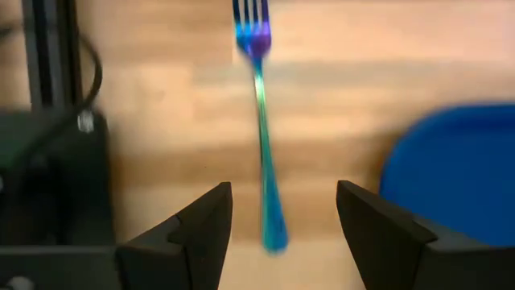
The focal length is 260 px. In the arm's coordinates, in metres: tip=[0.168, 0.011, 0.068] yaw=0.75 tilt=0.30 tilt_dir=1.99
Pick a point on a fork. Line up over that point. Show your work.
Fork: at (253, 29)
Spot straight below the gripper: (261, 165)
Offset right in the image ≈ -0.006 m
Offset up in the image ≈ 0.099 m
Image right, in the arm's axes = (cos(yaw), sin(yaw)) = (cos(0.75), sin(0.75)) = (0.732, 0.682)
Image up, in the arm's axes = (-sin(yaw), cos(yaw)) = (-0.682, 0.732)
Move = offset right × image right + offset up × image up = -0.006 × (0.732, 0.682) + 0.099 × (-0.682, 0.732) = (-0.072, 0.068) m
Target = tip + move = (0.168, 0.011) + (-0.072, 0.068) = (0.096, 0.079) m
Length of the move = √((-0.072)² + 0.068²) = 0.099 m
Lined up already (within 0.02 m)? 0.099 ≥ 0.02, so no
